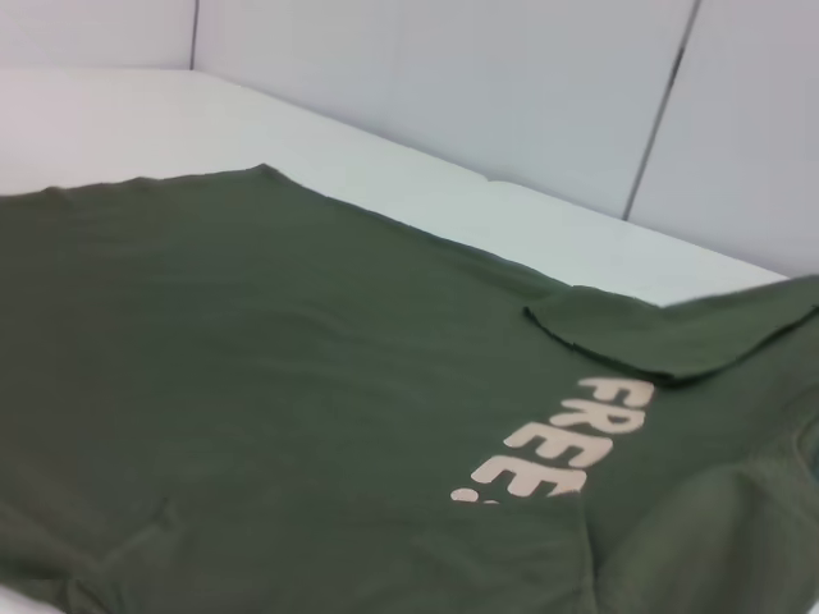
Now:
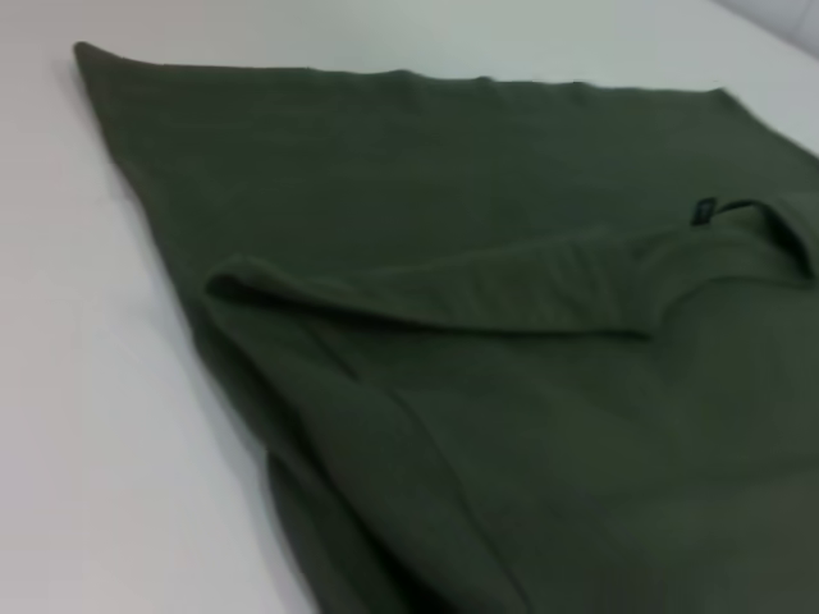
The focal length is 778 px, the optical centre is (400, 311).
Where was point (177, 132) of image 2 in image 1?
out of view
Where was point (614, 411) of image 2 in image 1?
[193, 385]
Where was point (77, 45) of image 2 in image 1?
out of view
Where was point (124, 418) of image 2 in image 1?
out of view
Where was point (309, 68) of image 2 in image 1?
out of view
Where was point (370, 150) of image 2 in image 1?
out of view
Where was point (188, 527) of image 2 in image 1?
out of view
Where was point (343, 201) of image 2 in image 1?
out of view
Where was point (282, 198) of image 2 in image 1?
out of view
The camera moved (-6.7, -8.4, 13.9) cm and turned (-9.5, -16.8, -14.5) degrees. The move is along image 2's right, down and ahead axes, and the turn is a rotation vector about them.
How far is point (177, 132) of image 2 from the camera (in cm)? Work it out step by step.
Match in image 1: out of view, so can't triangulate
Estimated depth ≈ 39.1 cm
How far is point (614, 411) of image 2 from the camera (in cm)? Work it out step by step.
Match in image 1: (193, 385)
Lens distortion: small
With the camera's turn undone = (193, 385) rotated by (9.5, 16.8, 14.5) degrees = (428, 232)
Shift in x = 428 - 614 = -186 px
Pixels from centre = 428 - 400 = 28 px
Depth = (focal length · move right - pixels from centre · move ahead) / shift = (778 · (-6.7) - 28 · 13.9) / (-186) = (-5212.6 - 389.2) / (-186) = -5601.8 / (-186) = 30.1 cm
